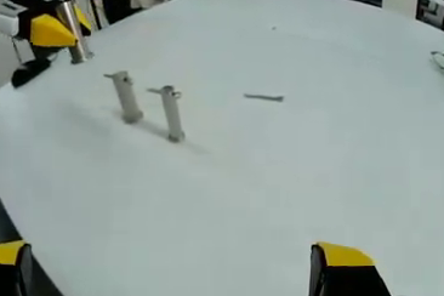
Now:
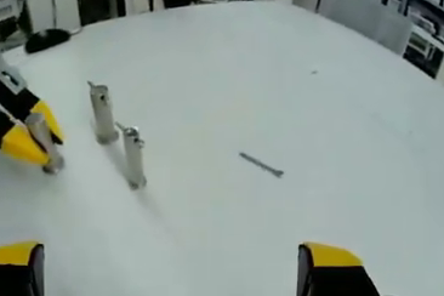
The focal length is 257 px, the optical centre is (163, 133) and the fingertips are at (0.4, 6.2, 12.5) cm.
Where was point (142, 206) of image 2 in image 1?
[188, 151]
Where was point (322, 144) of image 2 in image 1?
[303, 73]
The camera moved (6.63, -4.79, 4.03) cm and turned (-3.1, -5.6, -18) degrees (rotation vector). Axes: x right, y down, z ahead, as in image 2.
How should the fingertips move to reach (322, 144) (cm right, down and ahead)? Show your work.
In image 1: (303, 73)
Lens distortion: too large to triangulate
Depth ≈ 27.3 cm
Right of the camera ≈ 19.5 cm
Down from the camera ≈ 1.4 cm
From the fingertips = (right, down, depth) - fingertips = (19.5, 1.4, 27.3) - (0.4, 6.2, 12.5) = (19.1, -4.8, 14.8) cm
Between the fingers? no
